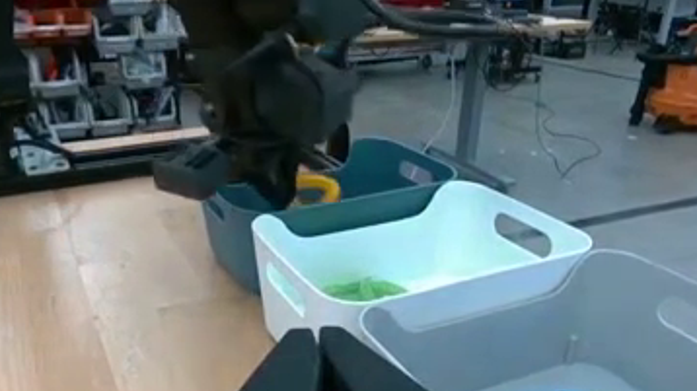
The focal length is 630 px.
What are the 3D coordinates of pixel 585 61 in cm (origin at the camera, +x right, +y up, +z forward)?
(192.8, 110.3, 569.8)

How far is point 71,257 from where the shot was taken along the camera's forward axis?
53.4cm

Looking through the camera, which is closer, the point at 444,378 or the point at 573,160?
the point at 444,378

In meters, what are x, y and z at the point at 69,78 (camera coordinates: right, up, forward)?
(-1.023, 0.432, 2.215)

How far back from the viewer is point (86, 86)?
2.233 metres

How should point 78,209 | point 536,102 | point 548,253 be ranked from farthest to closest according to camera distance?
point 536,102 → point 78,209 → point 548,253

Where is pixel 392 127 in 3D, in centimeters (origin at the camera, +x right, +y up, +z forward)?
(22.3, 36.9, 359.1)

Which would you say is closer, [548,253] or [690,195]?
[548,253]

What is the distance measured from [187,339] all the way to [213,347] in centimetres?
2.1

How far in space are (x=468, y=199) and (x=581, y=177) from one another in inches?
116.21

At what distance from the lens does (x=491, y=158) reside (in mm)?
3492

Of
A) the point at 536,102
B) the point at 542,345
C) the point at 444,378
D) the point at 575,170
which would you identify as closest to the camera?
the point at 444,378

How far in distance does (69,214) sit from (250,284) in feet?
0.842

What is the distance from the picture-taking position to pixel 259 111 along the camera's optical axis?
42.9 centimetres

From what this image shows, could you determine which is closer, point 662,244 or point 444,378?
point 444,378

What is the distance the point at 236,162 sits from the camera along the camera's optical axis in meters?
0.442

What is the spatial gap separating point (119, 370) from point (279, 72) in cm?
22.1

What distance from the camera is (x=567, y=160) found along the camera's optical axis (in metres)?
3.491

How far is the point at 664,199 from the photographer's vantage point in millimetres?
3047

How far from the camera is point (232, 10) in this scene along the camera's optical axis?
1.299 ft

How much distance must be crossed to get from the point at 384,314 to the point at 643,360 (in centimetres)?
17.3

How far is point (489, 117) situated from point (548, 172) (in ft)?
3.256

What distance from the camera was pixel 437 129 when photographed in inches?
140.57
